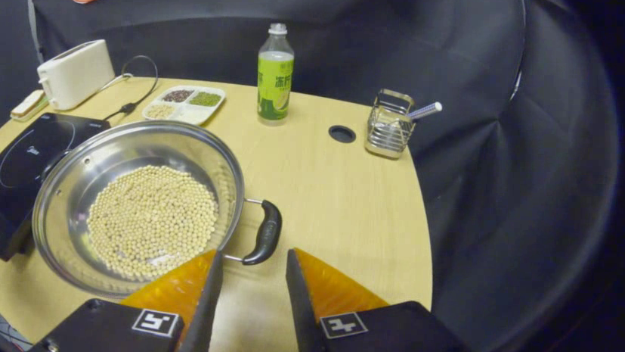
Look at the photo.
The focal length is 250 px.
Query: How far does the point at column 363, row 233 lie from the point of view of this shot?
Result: 327 mm
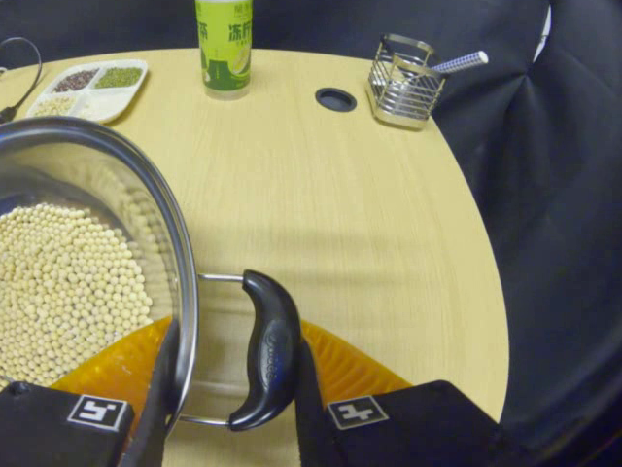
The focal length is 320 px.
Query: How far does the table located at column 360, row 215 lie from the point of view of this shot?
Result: 298 mm
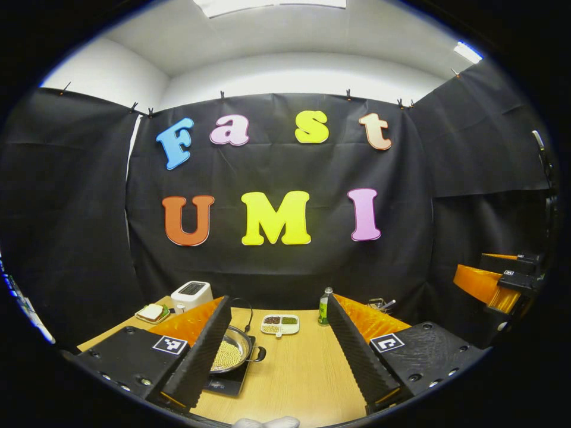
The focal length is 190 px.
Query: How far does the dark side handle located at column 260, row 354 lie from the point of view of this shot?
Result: 436 mm
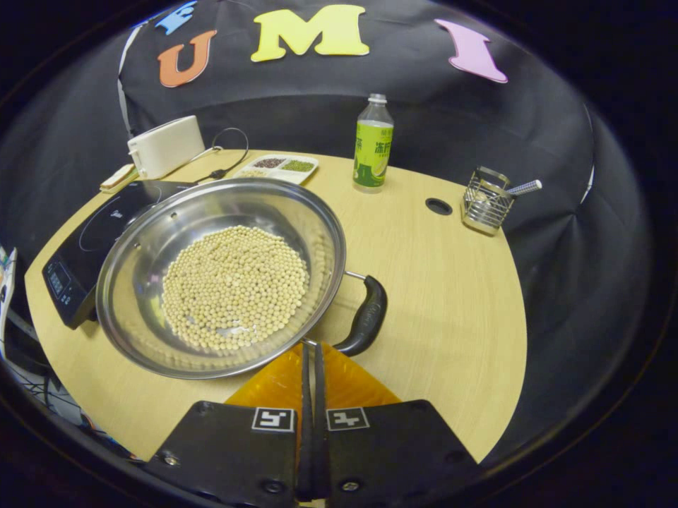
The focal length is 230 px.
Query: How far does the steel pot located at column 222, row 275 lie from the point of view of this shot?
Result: 236 mm
